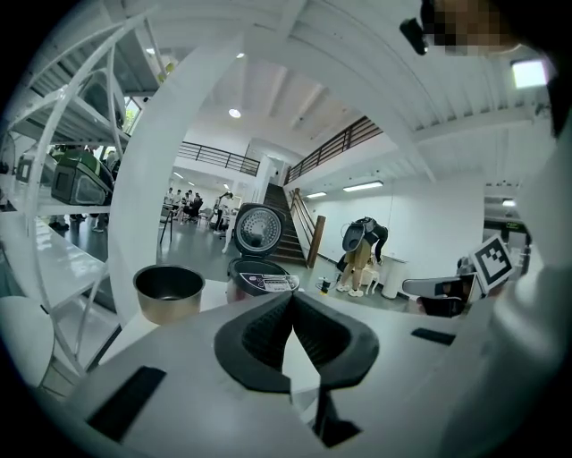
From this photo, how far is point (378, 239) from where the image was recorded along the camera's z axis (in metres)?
1.86

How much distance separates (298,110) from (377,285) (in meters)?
6.40

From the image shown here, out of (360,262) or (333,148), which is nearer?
(360,262)

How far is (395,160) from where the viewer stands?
75.63 inches

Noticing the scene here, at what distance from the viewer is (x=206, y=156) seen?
4.86m

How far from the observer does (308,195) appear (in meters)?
5.21

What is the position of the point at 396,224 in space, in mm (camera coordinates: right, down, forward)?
(2353, -48, 2530)

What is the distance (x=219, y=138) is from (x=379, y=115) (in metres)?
6.10

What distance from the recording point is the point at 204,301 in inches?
19.10

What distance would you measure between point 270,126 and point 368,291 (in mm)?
7056

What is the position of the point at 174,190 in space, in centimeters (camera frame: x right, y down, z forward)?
(-483.2, -155.8, 454.1)

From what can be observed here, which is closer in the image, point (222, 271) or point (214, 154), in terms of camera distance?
point (222, 271)

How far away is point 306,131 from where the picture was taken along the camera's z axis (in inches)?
220.39

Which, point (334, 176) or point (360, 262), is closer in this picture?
point (360, 262)

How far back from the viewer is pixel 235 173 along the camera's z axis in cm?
548.6

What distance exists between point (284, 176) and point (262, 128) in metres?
2.53

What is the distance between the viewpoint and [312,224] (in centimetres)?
339.4
